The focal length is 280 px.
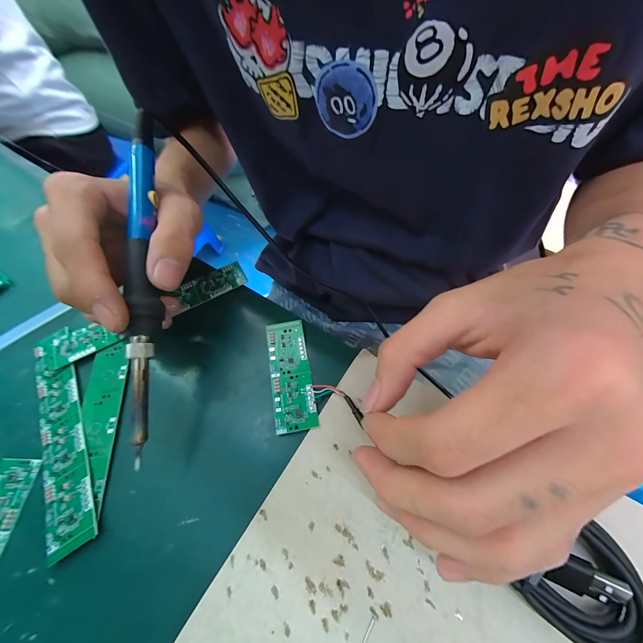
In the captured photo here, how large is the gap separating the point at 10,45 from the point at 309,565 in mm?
1098

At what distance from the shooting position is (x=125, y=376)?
0.185 m

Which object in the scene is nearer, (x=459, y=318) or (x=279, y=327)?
(x=459, y=318)

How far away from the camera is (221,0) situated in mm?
183

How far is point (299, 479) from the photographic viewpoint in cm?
15.0

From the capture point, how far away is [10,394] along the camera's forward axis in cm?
18.6

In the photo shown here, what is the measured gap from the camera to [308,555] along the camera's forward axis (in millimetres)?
134

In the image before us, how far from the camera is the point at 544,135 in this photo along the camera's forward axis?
187 mm

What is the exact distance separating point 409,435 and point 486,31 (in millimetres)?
226

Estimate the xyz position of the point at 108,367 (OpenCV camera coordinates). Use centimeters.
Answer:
(-14.4, 3.1, 18.8)

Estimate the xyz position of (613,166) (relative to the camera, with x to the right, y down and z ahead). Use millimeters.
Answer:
(211, -112, 201)

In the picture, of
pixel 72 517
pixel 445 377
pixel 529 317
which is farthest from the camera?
pixel 445 377

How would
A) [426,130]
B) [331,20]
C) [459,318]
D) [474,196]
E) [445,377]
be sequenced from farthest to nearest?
1. [445,377]
2. [474,196]
3. [426,130]
4. [331,20]
5. [459,318]

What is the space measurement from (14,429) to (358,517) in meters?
0.219

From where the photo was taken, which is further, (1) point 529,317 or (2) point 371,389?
(2) point 371,389

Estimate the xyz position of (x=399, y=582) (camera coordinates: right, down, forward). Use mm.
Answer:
(36, 119, 127)

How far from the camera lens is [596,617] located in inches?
4.27

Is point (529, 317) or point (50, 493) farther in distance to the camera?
point (50, 493)

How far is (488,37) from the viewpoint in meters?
0.162

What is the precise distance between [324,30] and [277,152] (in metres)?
0.111

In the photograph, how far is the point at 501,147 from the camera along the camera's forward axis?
0.204 m

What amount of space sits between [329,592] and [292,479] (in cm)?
4.9

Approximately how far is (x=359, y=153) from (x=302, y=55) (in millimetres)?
77
